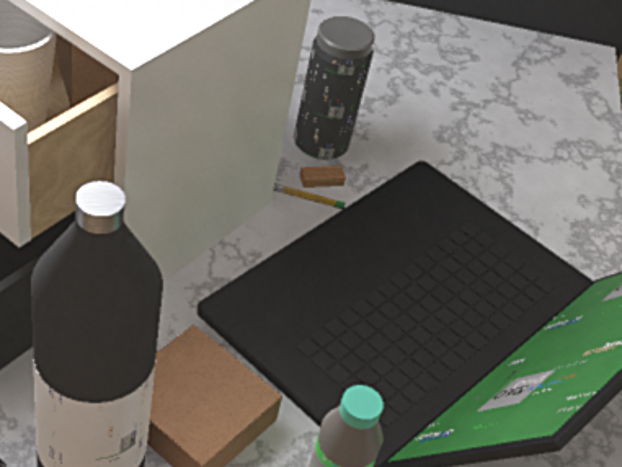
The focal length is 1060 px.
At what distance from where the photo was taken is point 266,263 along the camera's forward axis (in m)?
1.037

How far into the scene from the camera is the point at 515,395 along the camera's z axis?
87.1 centimetres

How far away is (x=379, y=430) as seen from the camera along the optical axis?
0.811 m

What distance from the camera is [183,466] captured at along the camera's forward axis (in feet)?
2.825

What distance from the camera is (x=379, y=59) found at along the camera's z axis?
4.341 ft

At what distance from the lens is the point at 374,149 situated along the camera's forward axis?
120.3 cm

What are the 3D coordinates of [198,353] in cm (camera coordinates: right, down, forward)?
(-9.8, 10.4, 91.5)

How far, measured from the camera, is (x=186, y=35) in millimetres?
809

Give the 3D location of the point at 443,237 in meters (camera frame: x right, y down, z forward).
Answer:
(0.135, 0.004, 1.105)

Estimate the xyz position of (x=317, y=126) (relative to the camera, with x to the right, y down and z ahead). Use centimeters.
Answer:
(0.6, -11.4, 113.7)

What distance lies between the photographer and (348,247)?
1072 mm

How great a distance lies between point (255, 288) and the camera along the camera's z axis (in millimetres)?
1013
